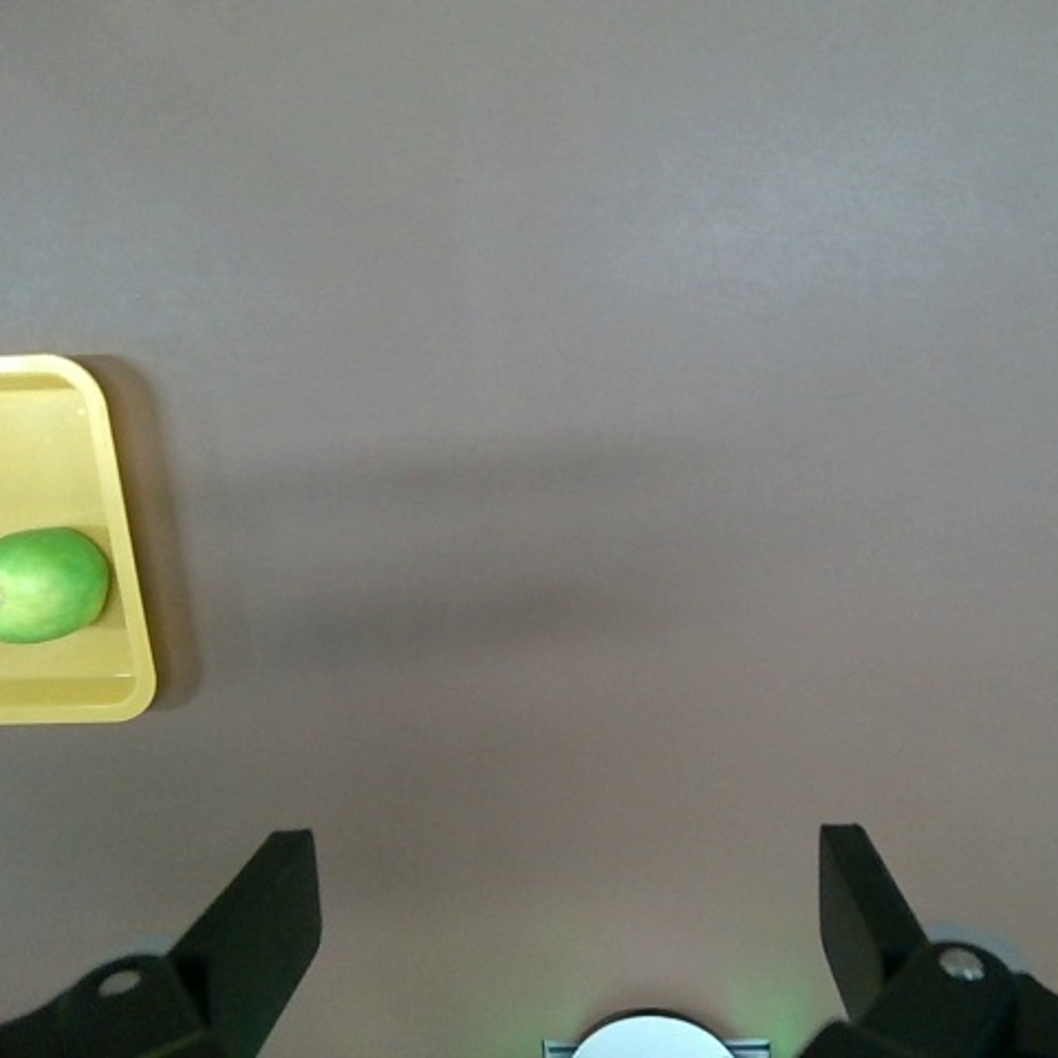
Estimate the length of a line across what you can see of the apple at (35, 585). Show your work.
Physical span ≈ 7.6 cm
Edges: (22, 531), (49, 640)
Span in pixels = √((49 - 22)² + (640 - 531)²) = 112 px
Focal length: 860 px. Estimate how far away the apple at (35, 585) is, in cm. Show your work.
Depth = focal length × physical span / span in pixels = 860 × 7.6 / 112 = 58.4 cm
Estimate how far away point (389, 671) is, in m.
0.622
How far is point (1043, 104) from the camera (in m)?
0.506
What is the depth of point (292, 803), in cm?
65.4
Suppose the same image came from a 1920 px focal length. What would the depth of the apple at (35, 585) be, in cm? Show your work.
Depth = focal length × physical span / span in pixels = 1920 × 7.6 / 112 = 130.3 cm
